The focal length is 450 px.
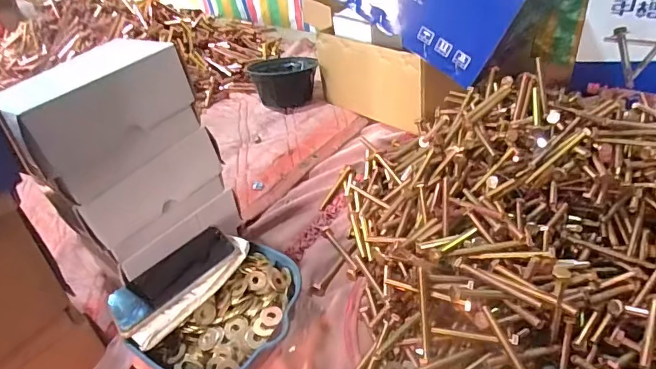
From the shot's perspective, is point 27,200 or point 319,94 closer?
point 27,200

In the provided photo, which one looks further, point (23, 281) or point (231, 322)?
point (231, 322)

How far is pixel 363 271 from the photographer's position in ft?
1.995

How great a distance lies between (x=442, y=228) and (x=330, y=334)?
191 millimetres

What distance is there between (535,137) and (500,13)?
0.186 metres

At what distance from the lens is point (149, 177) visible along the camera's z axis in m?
0.534

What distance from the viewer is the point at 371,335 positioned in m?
0.540

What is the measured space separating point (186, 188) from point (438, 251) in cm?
32.4

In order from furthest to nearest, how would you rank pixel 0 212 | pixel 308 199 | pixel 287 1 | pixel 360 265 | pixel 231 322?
pixel 287 1 > pixel 308 199 > pixel 360 265 > pixel 231 322 > pixel 0 212

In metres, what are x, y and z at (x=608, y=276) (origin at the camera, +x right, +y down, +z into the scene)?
(0.321, 0.105, 0.517)

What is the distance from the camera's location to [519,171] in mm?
645

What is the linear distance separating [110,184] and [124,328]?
15.7 cm

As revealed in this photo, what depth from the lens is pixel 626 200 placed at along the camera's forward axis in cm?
59.2

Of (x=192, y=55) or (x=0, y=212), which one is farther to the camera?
(x=192, y=55)

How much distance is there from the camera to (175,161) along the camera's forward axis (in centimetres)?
55.5

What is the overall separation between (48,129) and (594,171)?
0.646 meters

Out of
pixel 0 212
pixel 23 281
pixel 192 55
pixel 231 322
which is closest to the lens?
pixel 0 212

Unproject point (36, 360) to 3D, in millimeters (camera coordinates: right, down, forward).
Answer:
(-309, 187, 479)

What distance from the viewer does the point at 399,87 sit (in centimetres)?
81.3

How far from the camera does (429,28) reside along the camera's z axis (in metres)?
0.719

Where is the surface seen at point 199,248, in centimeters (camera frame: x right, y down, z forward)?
(-17.3, 8.6, 60.8)

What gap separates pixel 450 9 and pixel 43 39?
1.071 meters

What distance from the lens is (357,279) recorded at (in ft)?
1.997
